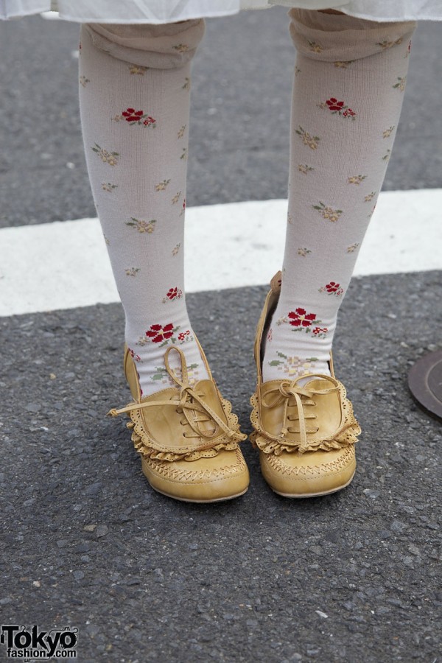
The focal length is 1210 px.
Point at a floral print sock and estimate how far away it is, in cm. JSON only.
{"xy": [334, 174], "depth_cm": 115.1}
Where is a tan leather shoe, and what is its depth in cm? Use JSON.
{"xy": [301, 426], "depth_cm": 119.2}
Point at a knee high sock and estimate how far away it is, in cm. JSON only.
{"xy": [141, 180], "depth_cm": 111.5}
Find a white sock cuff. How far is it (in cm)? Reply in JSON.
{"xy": [343, 35], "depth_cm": 108.5}
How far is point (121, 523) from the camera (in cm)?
117.4
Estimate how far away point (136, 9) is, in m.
0.98
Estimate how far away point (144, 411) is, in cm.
121.5
